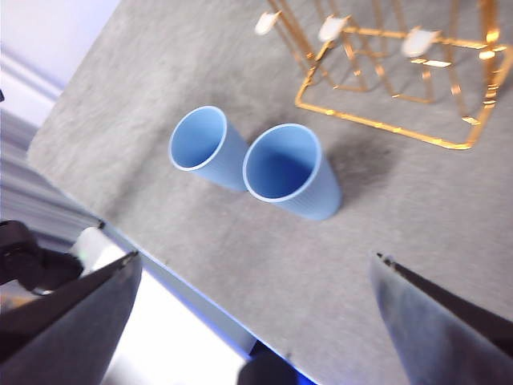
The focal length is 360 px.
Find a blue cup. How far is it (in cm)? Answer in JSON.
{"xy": [287, 172], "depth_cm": 42.9}
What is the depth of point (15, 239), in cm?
49.8
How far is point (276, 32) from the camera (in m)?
0.582
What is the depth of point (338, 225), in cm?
41.4
